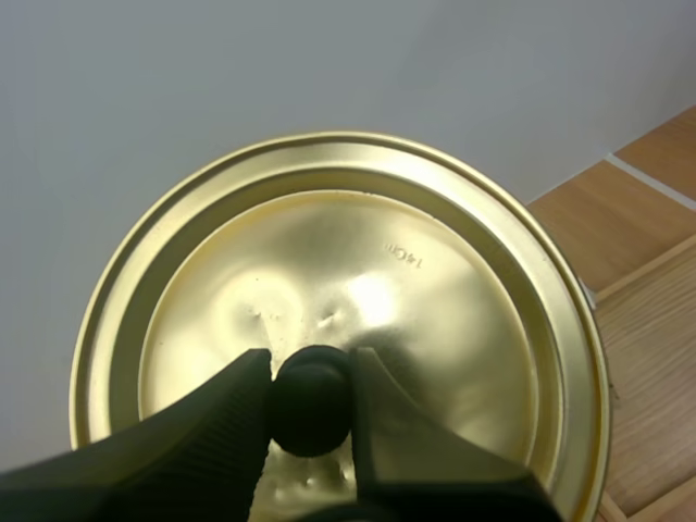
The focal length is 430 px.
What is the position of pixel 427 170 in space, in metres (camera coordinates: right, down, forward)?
(0.023, -0.029, 0.137)

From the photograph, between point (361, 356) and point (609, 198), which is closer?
point (361, 356)

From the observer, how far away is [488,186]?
13.2 centimetres

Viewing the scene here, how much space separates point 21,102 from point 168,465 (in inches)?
10.48

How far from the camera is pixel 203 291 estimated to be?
0.488 ft

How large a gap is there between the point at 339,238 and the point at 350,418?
0.06m

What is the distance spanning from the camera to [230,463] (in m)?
0.09

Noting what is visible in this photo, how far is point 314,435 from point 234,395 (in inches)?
1.20

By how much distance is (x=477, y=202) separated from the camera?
0.440 feet

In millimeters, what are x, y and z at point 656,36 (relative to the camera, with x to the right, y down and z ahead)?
(312, -232, 435)

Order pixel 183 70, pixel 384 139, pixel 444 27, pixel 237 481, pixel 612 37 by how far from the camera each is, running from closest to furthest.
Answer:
pixel 237 481, pixel 384 139, pixel 183 70, pixel 444 27, pixel 612 37

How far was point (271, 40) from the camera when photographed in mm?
275

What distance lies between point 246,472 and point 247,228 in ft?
0.27

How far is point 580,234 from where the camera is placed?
0.48m

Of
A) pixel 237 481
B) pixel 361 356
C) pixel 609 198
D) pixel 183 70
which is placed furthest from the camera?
pixel 609 198

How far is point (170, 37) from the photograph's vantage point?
9.80 inches

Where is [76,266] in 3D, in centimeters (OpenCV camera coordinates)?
(-21.1, 0.5, 31.6)

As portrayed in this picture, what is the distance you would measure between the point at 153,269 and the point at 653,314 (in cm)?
43.4

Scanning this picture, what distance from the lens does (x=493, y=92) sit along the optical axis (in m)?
0.39

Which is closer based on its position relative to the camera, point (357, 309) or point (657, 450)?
point (357, 309)

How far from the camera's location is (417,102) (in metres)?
0.36

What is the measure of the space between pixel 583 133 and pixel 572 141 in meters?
0.02

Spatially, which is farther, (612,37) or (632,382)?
(612,37)
